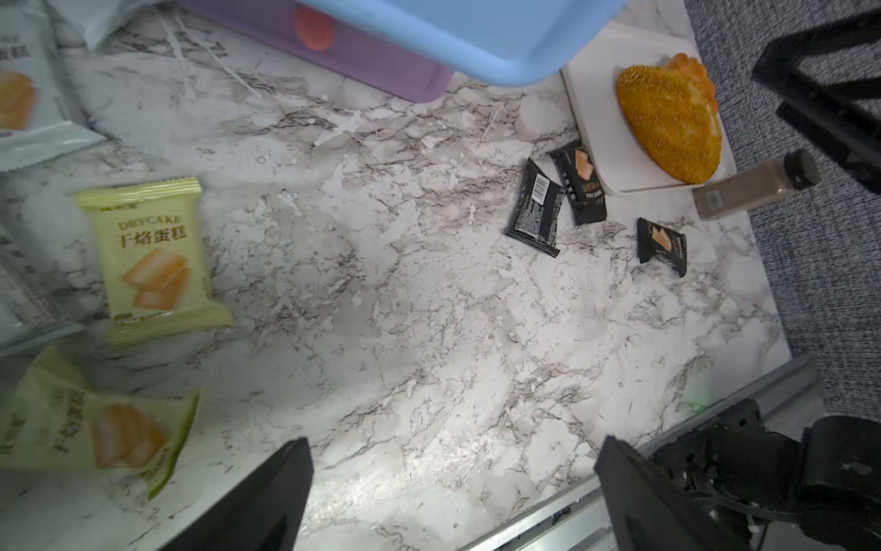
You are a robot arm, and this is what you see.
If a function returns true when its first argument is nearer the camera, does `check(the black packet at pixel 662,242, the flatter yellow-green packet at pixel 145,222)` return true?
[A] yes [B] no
B
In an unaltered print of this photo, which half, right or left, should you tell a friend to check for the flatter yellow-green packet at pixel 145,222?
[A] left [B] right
A
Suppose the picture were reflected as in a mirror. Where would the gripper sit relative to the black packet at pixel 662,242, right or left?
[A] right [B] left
A
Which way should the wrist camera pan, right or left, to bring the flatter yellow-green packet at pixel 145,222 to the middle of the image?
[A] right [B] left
B
